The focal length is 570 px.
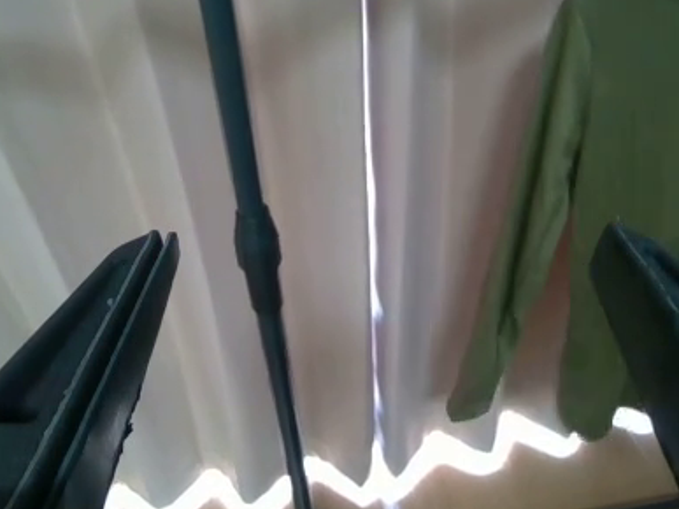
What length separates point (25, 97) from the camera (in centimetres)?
56.8

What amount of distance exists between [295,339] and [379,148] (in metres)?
0.35

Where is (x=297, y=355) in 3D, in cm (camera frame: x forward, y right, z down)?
(89.6, -6.5, 15.8)

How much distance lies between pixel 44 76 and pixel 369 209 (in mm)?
375

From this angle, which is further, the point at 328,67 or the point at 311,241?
the point at 311,241

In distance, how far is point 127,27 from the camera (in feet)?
1.75

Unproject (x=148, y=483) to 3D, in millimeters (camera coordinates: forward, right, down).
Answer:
(1025, -348, 418)

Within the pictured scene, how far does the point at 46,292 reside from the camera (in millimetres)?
718

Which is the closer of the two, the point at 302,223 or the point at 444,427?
the point at 302,223

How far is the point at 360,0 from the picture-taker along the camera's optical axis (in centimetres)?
55.3

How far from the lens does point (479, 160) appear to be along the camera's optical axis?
704 mm

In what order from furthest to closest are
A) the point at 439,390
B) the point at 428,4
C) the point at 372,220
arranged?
the point at 439,390
the point at 372,220
the point at 428,4

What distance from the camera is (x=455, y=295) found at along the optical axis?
838 millimetres

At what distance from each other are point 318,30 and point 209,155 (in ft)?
0.58

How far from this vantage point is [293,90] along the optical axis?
624mm

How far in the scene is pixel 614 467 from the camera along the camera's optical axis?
108.7cm

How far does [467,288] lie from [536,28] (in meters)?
0.37

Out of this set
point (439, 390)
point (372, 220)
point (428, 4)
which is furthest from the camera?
point (439, 390)

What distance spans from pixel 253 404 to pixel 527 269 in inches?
19.19

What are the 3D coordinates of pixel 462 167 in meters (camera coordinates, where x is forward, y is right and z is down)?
(0.711, 0.154, -0.109)

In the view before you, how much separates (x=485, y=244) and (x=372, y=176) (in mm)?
204

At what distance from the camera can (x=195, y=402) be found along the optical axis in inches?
36.77

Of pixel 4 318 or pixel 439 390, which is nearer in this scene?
pixel 4 318
